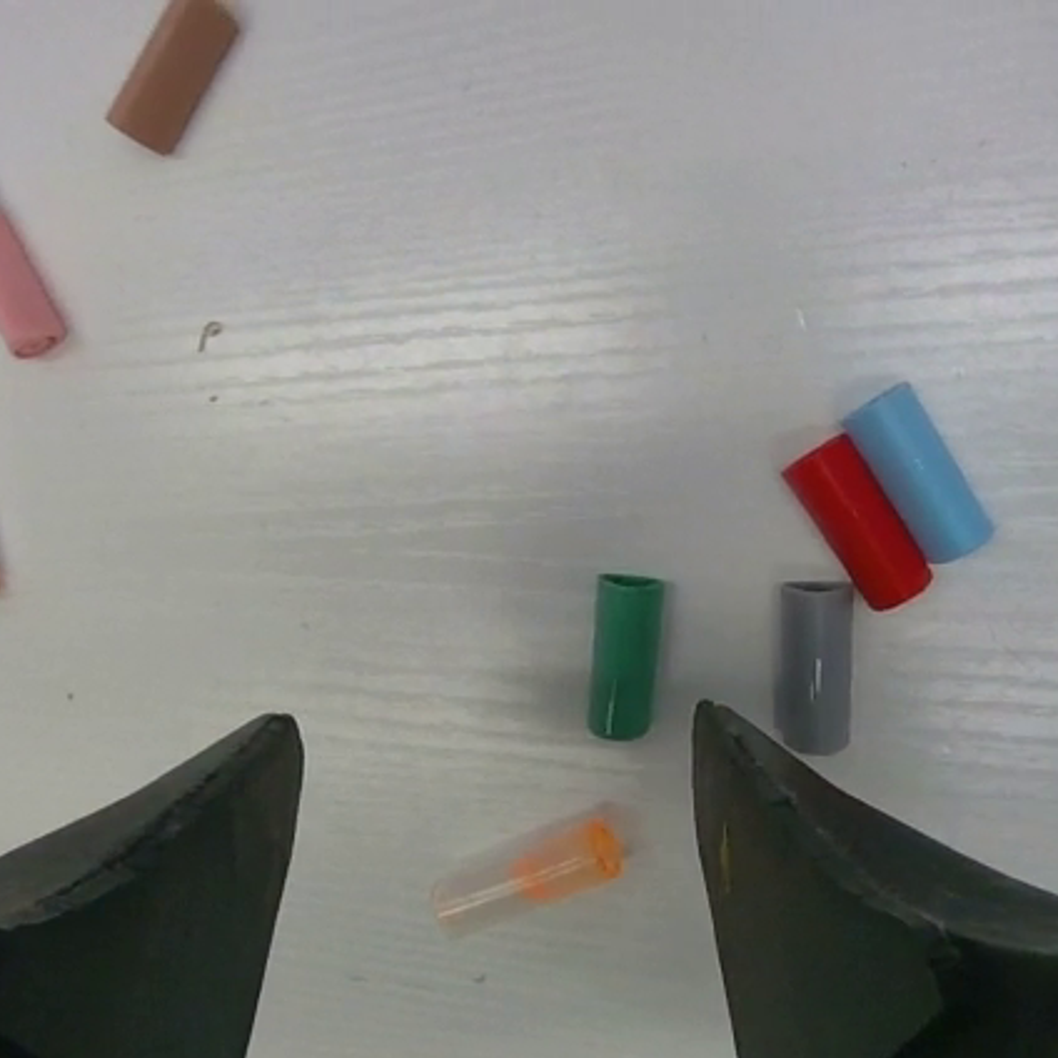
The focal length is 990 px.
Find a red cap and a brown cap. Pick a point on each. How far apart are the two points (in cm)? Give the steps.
Red cap: at (832, 480), depth ~ 16.9 cm
Brown cap: at (193, 36), depth ~ 18.5 cm
Offset in the image plane ~ 14.5 cm
Depth offset = 18.5 - 16.9 = 1.6 cm
Straight-line distance = sqrt(offset in the image plane**2 + depth offset**2) = sqrt(14.5**2 + 1.6**2) = 14.6 cm
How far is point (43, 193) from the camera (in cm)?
20.6
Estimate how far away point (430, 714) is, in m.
0.206
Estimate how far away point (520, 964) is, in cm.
21.1
